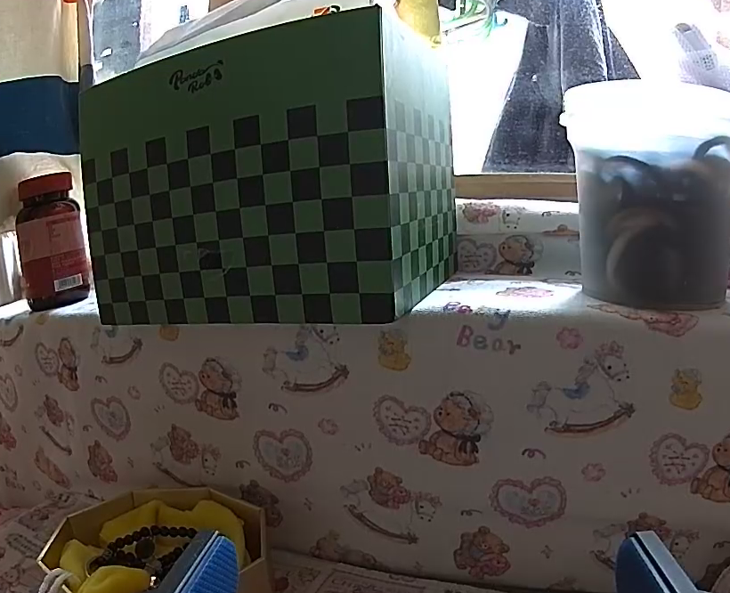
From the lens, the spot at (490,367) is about 23.5 cm away.
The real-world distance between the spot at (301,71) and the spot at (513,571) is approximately 26.0 cm.
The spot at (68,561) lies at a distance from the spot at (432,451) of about 19.6 cm.
